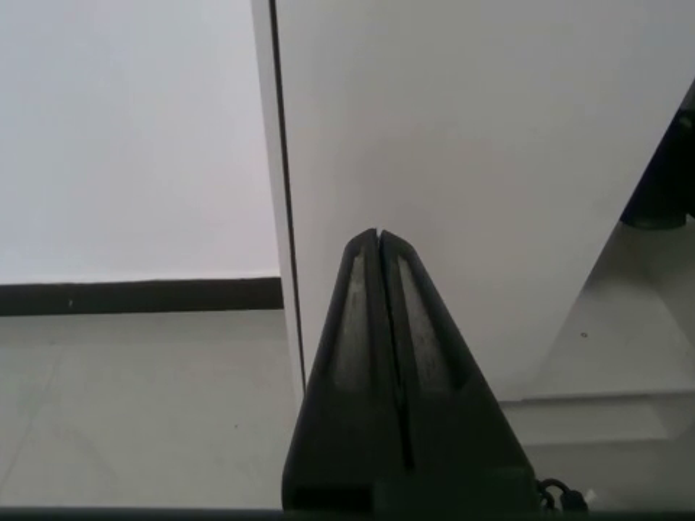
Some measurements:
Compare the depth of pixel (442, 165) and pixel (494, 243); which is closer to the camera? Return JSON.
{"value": "pixel (442, 165)"}
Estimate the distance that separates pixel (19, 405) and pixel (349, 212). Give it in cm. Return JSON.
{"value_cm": 64.9}
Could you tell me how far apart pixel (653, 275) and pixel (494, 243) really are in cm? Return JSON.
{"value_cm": 46.7}
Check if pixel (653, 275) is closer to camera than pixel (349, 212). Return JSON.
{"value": false}
